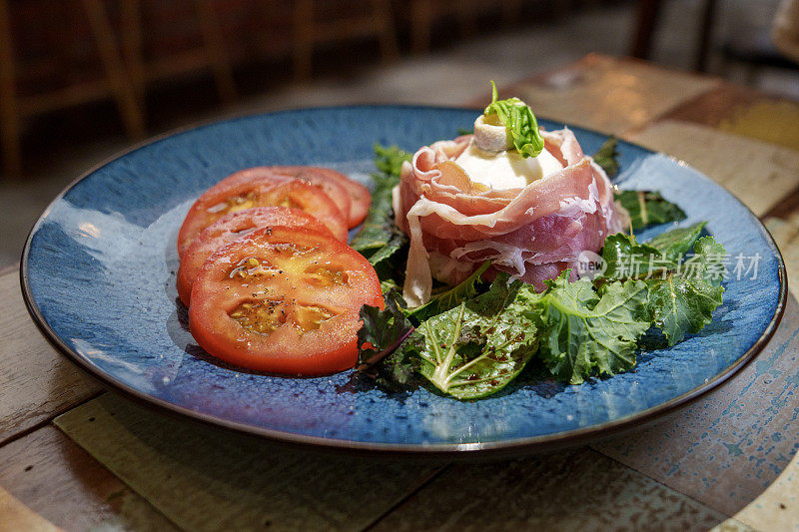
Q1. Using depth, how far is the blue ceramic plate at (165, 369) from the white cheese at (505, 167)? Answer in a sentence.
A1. Measured in 3D, the distance from the blue ceramic plate at (165, 369) to the white cheese at (505, 167) is 154 millimetres.

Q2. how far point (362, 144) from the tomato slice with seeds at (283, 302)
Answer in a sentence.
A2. The segment joining point (362, 144) and the tomato slice with seeds at (283, 302) has a length of 176 millimetres.

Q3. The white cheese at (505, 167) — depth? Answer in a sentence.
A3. The white cheese at (505, 167) lies at roughly 404 millimetres from the camera.

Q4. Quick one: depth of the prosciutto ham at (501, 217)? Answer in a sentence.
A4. The range from the camera to the prosciutto ham at (501, 217) is 384 millimetres.

